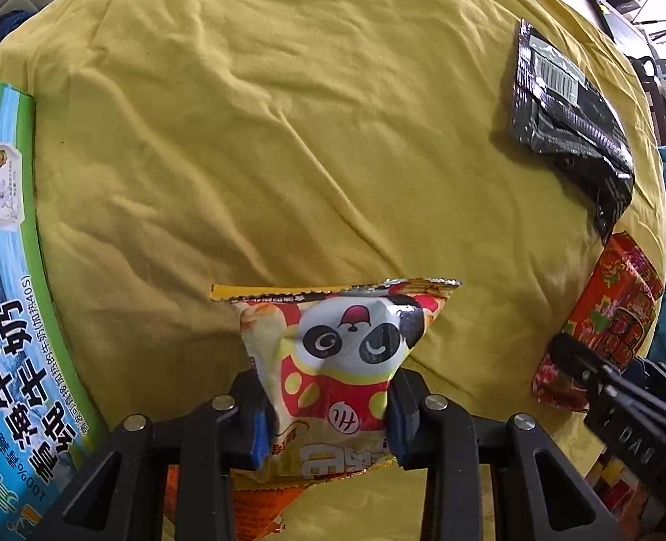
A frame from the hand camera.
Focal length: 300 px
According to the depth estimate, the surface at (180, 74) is 11 centimeters from the camera.
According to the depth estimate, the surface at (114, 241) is 12 centimeters from the camera.
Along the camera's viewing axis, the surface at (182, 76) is 11 centimeters out.
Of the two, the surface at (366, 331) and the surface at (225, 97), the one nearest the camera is the surface at (366, 331).
